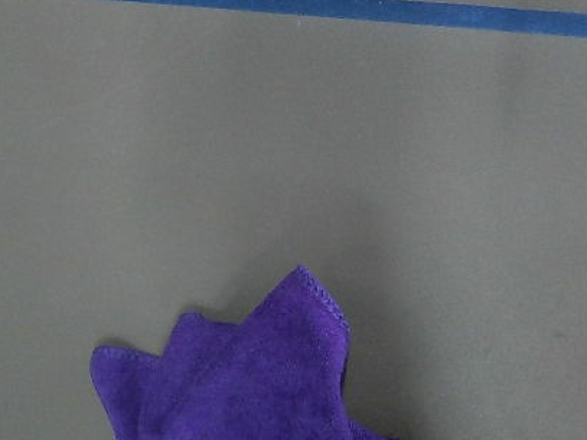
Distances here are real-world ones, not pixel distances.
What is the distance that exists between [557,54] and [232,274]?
18.0cm

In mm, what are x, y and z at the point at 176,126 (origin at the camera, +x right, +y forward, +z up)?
(-56, 322, 45)

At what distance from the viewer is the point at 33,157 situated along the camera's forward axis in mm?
339

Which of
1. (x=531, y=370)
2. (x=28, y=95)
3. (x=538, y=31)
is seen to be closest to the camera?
(x=538, y=31)

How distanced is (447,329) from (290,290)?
0.08 m

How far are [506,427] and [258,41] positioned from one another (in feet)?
0.71

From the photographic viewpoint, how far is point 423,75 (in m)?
0.30

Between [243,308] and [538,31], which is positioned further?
[243,308]

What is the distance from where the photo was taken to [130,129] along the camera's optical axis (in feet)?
1.07

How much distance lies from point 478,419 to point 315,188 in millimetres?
134

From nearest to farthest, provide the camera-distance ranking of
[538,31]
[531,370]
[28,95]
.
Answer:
1. [538,31]
2. [531,370]
3. [28,95]

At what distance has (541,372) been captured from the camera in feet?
1.01

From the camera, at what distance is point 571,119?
0.29m

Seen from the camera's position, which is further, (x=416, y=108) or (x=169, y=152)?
(x=169, y=152)

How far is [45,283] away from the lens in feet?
1.14

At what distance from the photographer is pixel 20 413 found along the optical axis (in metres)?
0.36

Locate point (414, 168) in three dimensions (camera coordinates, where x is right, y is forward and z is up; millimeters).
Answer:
(56, 304, 24)

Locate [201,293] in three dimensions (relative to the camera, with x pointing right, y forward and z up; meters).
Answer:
(-0.046, 0.333, -0.036)

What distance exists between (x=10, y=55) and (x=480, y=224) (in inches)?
9.55

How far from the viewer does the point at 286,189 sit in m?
0.32

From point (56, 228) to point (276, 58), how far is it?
0.14m

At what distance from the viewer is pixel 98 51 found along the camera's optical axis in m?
0.32

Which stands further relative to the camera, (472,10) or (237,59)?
(237,59)
